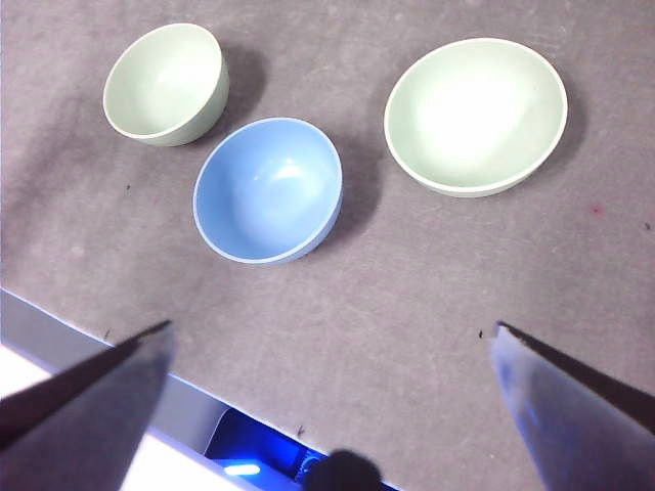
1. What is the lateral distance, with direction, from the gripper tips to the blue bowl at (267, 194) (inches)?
Roughly 2.6 inches to the left.
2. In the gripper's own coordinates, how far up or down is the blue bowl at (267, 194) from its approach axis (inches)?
It's 1.8 inches down.
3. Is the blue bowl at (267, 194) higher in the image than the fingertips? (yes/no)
Yes.
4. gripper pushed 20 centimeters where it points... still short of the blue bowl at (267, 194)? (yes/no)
Yes.
